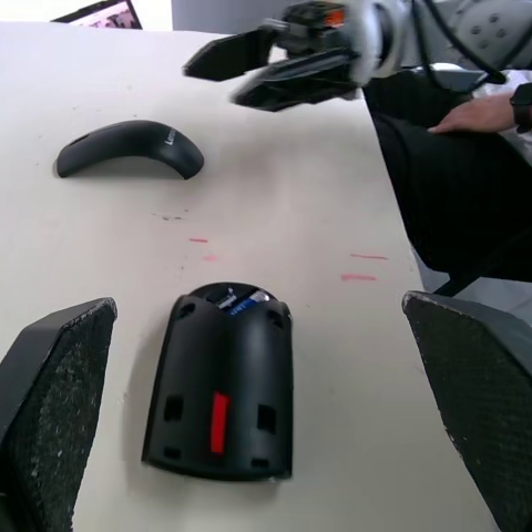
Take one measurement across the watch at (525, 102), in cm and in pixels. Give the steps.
Physical span ≈ 8.1 cm
Endpoints: (517, 132), (530, 84)
Span in pixels = √((530 - 517)² + (132 - 84)²) = 50 px
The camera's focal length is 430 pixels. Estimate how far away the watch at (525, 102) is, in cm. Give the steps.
Depth = focal length × physical span / span in pixels = 430 × 8.1 / 50 = 69.7 cm
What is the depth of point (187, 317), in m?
0.197
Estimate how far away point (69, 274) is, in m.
0.256
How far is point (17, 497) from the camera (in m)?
0.058
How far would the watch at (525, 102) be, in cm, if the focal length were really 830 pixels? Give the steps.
Depth = focal length × physical span / span in pixels = 830 × 8.1 / 50 = 134.5 cm
